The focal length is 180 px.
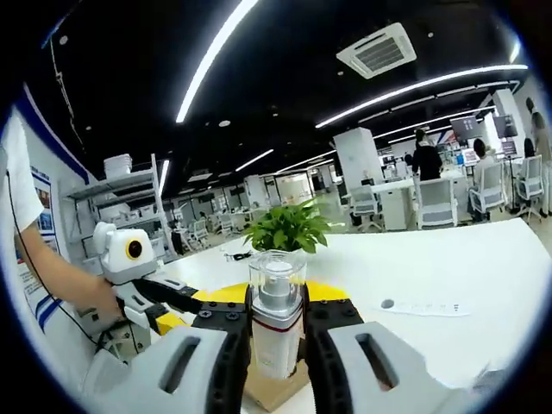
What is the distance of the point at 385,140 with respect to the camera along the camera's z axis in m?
5.20

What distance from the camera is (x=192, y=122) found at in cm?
268.7

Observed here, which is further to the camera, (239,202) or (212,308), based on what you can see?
(239,202)

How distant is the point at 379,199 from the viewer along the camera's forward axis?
9.631 feet

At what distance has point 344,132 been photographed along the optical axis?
5.26 m

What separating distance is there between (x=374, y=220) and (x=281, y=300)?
3.71 metres

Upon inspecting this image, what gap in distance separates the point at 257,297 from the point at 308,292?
0.094ft

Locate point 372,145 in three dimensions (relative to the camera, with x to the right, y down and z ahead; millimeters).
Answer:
(3070, -1882, 5087)

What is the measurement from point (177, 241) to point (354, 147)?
5.34 meters

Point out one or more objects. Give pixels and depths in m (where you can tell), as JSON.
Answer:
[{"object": "clear cap", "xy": [276, 298]}, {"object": "potted plant", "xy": [288, 228], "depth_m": 0.724}, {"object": "white strip", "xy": [427, 308]}]

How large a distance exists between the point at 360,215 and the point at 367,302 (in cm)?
300.3

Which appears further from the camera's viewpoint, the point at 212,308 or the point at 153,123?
the point at 153,123

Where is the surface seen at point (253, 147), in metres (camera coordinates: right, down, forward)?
(-0.674, -1.583, 4.892)

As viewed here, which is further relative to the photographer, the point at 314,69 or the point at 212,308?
the point at 314,69

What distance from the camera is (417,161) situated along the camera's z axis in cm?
192.5

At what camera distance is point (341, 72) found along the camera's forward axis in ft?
6.67

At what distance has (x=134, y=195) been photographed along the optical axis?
8.909 feet

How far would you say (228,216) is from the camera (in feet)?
19.45
